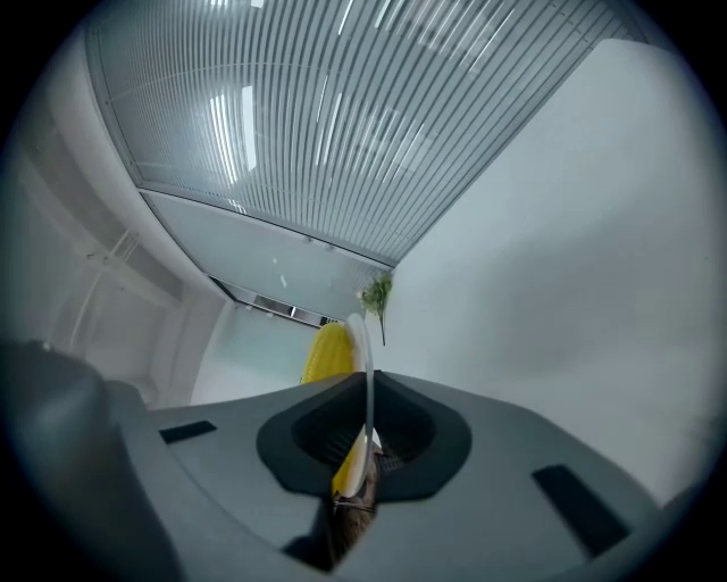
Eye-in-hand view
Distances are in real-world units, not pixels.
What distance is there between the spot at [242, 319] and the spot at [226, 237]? ~199.5 cm
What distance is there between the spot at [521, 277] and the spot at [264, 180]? ~73.9 cm
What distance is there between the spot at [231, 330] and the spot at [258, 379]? ~85.5 cm
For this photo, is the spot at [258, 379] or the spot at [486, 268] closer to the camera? The spot at [486, 268]
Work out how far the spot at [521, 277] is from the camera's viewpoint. ~18.7 cm
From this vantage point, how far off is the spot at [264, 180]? ~48.7 cm
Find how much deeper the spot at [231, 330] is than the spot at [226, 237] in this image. ~138.9 cm
